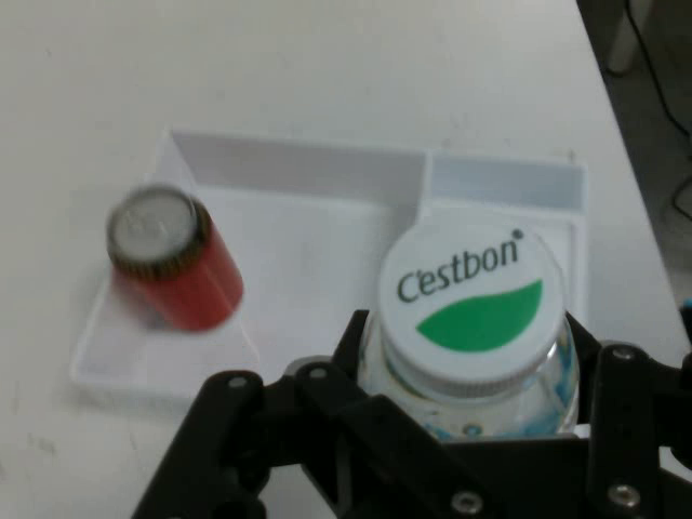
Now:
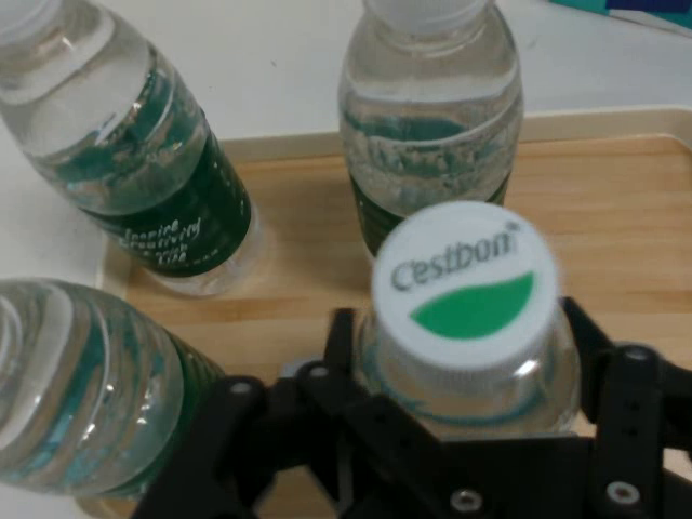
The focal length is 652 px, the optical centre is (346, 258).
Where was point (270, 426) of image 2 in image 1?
moved
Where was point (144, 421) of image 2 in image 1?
out of view
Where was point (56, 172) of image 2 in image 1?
out of view
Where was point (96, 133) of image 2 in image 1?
out of view
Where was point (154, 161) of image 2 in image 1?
out of view
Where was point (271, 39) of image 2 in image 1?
out of view
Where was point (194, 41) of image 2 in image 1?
out of view
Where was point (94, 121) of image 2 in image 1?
out of view
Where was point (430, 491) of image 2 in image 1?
on the gripper
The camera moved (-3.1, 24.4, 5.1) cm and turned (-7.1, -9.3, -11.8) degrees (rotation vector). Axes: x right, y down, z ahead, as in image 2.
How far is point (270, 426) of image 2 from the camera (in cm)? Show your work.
In image 1: it moved, so can't triangulate
Depth by eye ≈ 13.2 cm
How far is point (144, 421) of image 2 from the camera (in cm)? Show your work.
In image 1: out of view, so can't triangulate
Depth by eye ≈ 20.3 cm
